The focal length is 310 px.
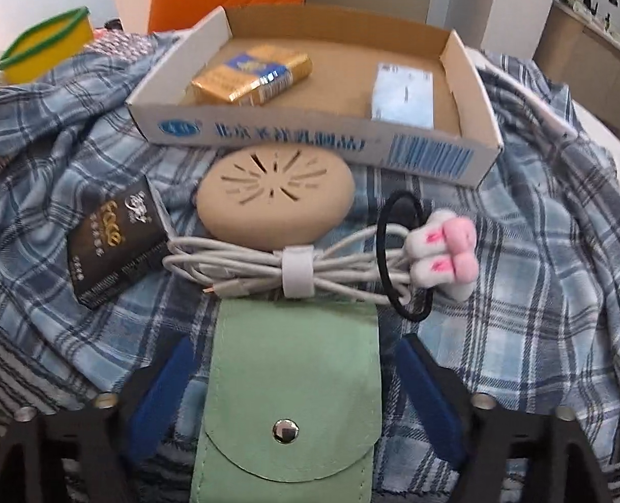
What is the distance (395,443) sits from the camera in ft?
0.37

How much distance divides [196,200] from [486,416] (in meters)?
0.16

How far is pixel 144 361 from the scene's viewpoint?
5.07 inches

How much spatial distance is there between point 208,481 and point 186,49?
0.995 feet

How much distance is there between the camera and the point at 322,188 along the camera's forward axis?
0.15 m

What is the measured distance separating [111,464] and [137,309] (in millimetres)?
110

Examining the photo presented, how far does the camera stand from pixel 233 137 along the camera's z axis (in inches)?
7.36

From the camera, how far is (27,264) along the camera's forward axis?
0.14m

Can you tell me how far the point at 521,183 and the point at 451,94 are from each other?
0.11 m

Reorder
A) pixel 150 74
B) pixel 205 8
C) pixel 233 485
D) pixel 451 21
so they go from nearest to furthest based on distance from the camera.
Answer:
1. pixel 233 485
2. pixel 150 74
3. pixel 205 8
4. pixel 451 21

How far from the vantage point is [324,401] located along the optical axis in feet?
0.36

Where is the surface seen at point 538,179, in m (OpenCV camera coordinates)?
(0.178, -0.056, 0.191)

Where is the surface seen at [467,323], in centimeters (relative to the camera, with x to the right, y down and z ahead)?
(7.9, 3.6, 13.9)

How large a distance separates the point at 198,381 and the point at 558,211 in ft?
0.81

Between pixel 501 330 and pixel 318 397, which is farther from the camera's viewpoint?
pixel 501 330

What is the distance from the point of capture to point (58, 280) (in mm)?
148

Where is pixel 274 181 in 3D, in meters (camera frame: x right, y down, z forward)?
(-0.018, -0.036, 0.157)

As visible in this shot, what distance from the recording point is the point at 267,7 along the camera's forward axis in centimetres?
24.7

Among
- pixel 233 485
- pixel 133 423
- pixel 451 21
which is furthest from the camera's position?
pixel 451 21

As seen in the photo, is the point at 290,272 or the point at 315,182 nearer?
the point at 290,272

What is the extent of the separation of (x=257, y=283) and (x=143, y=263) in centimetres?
6.1

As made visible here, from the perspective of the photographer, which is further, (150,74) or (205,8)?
(205,8)

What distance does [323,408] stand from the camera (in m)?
0.11
